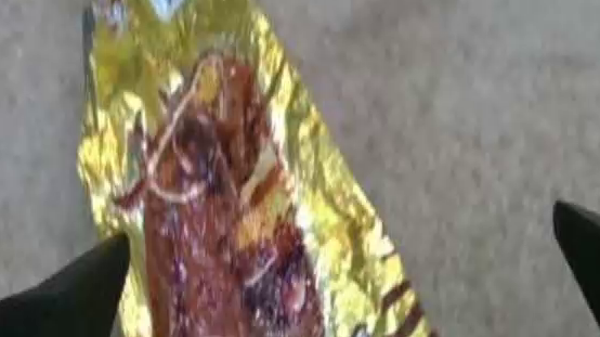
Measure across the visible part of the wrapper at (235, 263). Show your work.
True size ≈ 7.3 cm
Endpoints: (121, 328), (364, 192)
Apparent size = sqrt((364 - 121)^2 + (328 - 192)^2) = 278 px
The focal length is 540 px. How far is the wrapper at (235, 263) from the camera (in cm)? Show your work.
Depth = focal length * true size / apparent size = 540 * 7.3 / 278 = 14.2 cm
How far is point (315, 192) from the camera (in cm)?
15.5
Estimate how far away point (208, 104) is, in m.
0.168
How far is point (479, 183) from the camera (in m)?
0.172
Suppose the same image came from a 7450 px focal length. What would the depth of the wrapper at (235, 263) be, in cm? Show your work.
Depth = focal length * true size / apparent size = 7450 * 7.3 / 278 = 195.6 cm
